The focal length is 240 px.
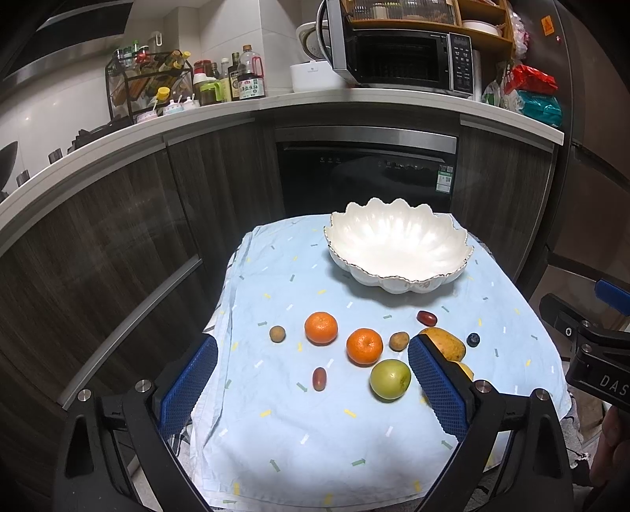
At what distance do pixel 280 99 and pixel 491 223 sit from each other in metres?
0.76

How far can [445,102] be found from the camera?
43.4 cm

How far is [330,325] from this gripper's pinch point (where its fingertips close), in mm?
193

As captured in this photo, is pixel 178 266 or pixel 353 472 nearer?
pixel 353 472

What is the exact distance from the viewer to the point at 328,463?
0.640 feet

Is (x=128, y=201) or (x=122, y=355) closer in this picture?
(x=128, y=201)

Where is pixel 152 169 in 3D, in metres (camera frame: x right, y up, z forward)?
(-0.358, 0.223, 0.425)

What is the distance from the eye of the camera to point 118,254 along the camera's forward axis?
1.304ft

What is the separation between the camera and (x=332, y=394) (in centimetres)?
26.4

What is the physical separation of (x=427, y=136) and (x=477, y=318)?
0.49m

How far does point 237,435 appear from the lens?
22.3 centimetres

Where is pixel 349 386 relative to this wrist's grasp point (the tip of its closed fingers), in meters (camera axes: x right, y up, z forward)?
(0.046, -0.110, 0.140)

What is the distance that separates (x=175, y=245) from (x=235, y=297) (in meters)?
0.28

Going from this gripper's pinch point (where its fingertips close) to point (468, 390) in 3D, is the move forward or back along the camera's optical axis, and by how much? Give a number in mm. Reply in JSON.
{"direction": "back", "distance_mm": 70}

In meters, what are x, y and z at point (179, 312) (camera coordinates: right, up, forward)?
(-0.366, -0.121, 0.594)

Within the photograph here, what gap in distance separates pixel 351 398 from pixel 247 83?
37.15 inches

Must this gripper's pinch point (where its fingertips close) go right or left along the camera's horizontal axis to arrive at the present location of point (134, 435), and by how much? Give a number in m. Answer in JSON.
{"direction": "left", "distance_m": 0.048}

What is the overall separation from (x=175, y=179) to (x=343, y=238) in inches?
16.73

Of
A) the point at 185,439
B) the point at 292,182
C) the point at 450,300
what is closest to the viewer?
the point at 185,439

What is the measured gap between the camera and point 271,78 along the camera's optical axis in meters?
0.71

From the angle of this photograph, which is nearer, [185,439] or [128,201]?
[185,439]

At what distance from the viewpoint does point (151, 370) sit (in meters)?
0.51

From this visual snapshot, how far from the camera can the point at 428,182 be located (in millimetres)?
619

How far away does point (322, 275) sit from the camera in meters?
0.44

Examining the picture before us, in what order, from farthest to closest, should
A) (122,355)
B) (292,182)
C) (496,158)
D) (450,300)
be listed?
(292,182), (496,158), (122,355), (450,300)

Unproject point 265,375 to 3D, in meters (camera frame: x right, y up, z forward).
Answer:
(-0.059, -0.139, 0.289)

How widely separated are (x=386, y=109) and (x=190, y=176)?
552 millimetres
